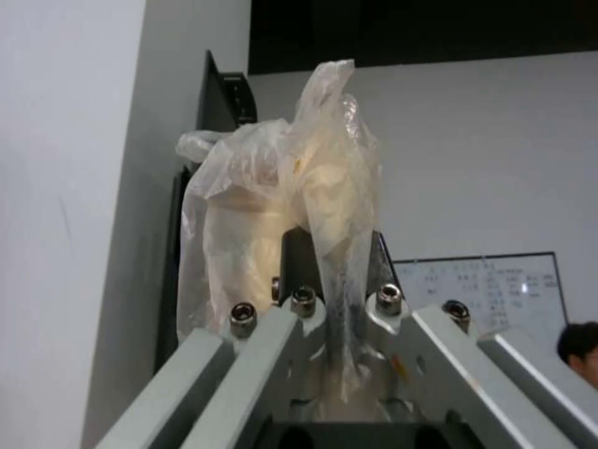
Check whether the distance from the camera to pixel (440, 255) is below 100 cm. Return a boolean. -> False
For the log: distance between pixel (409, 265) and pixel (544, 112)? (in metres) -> 1.645 m.
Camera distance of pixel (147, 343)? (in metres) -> 0.850 m.
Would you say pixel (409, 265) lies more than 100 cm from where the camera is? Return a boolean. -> True
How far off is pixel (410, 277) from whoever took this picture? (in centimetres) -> 257.1 cm.
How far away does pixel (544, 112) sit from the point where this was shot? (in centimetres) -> 270.2 cm.
